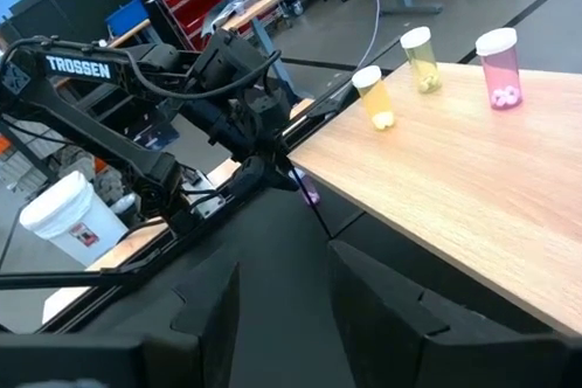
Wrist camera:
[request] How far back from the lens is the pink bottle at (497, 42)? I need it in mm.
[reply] 287 millimetres.
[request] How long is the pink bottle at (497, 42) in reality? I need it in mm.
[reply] 66 millimetres.
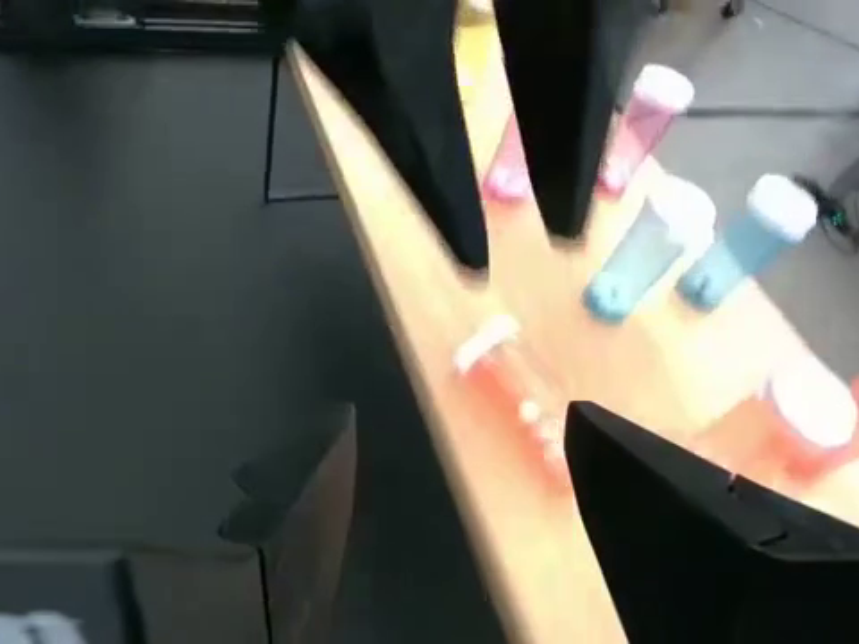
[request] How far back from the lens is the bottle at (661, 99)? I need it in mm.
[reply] 274 millimetres.
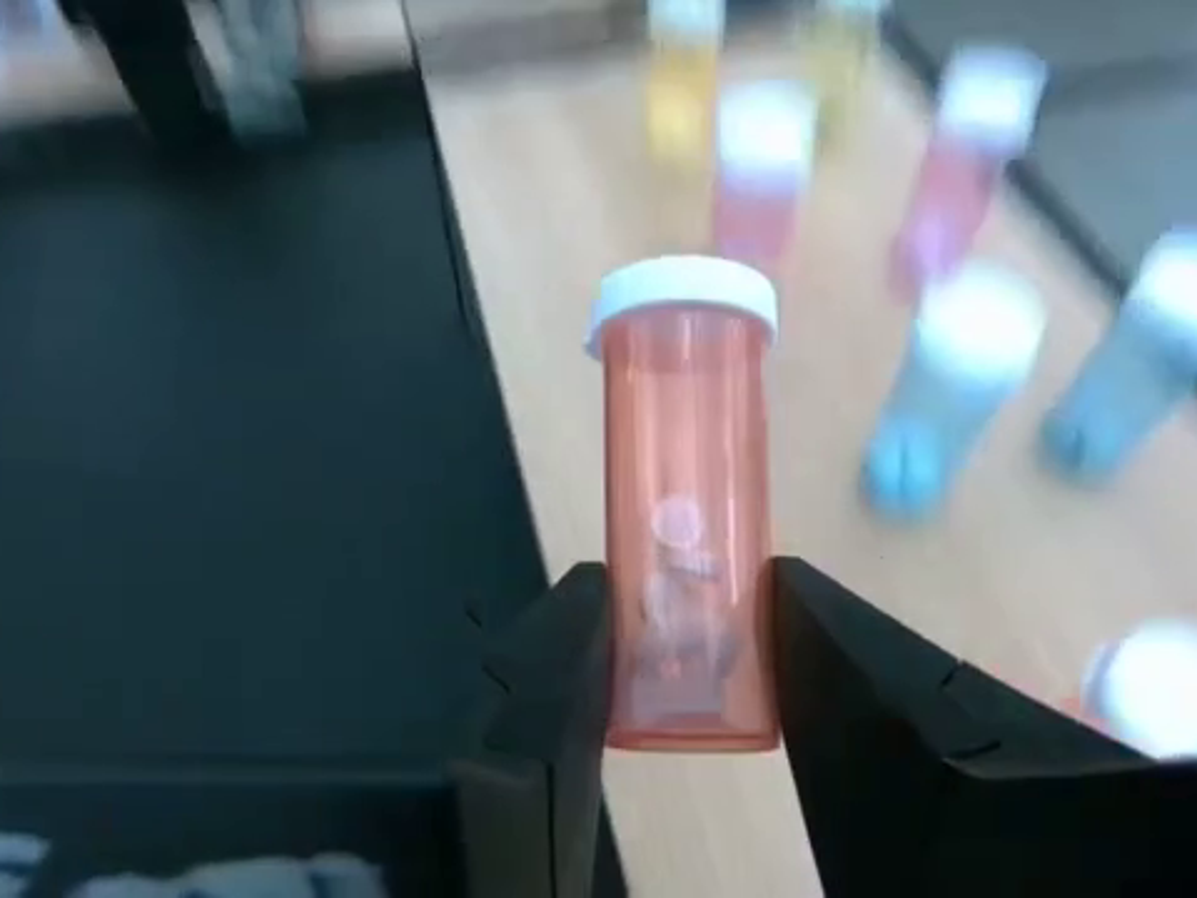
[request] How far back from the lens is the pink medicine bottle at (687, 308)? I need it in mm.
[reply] 102 millimetres.
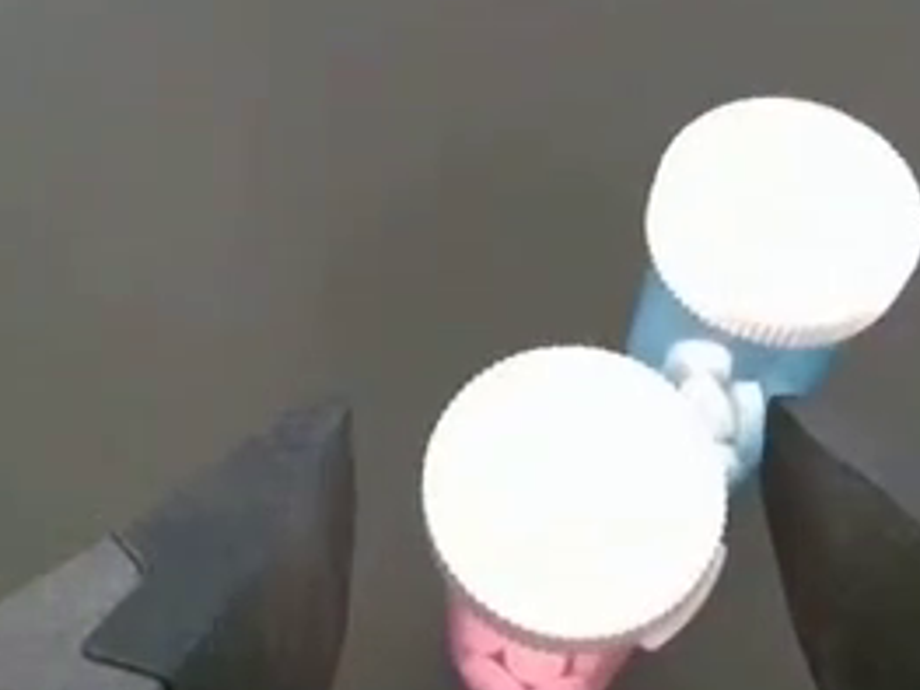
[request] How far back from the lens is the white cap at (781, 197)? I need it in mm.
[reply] 113 millimetres.
